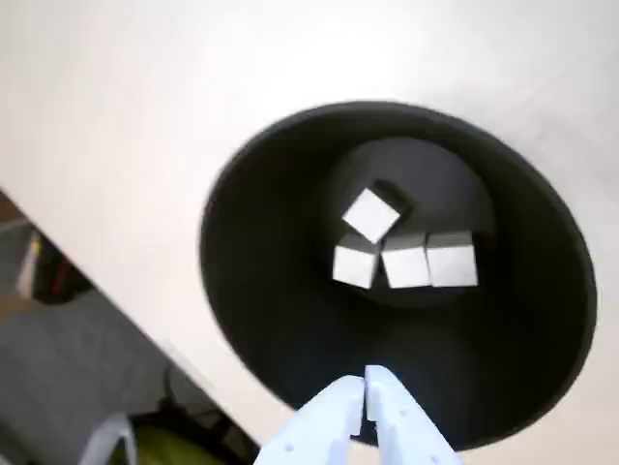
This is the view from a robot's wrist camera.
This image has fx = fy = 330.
(1) Where along the depth axis is pixel (291,108), counting from the camera, in metres?
Solution: The scene depth at pixel (291,108) is 0.215 m.
(2) Which of pixel (420,167) or pixel (221,144) is the shorter distance from the camera?
Solution: Comparing how far pixel (420,167) and pixel (221,144) are from the camera, the nearer is pixel (420,167).
(3) Pixel (597,238) is how far from the camera, in metres?
Solution: The photo places pixel (597,238) at a depth of 0.178 m.
(4) What's the straight distance from pixel (597,238) over to pixel (420,167), in metres?
Solution: Between pixel (597,238) and pixel (420,167), the distance is 0.100 m.
(5) What's the camera's distance to pixel (464,101), in metres?
Solution: Pixel (464,101) is at a depth of 0.181 m.
(6) Does pixel (562,410) lie beyond 0.4 m of the camera?
Solution: No
